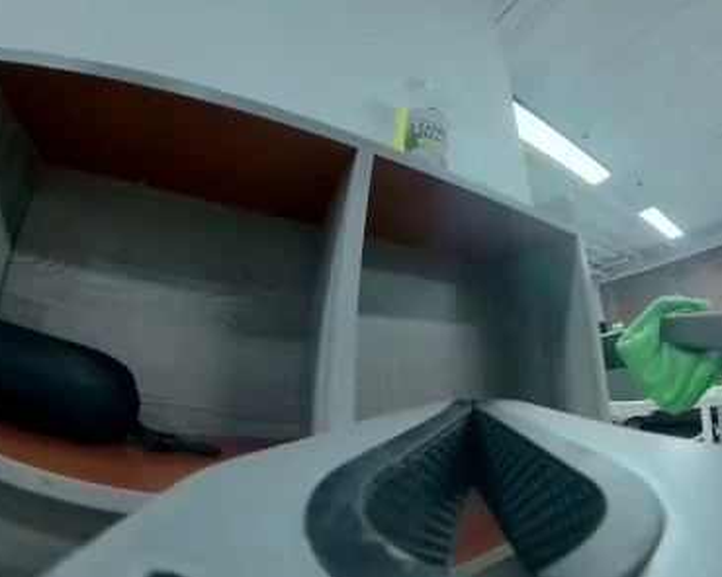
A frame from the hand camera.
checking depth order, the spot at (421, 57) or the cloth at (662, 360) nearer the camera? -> That's the cloth at (662, 360).
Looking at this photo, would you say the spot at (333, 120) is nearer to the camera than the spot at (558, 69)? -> Yep.
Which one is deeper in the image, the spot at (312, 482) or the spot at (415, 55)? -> The spot at (415, 55), it's more distant.
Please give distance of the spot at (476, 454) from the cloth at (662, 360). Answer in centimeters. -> Somewhere around 20.0 cm.
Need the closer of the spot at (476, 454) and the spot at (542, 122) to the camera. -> Looks like the spot at (476, 454).
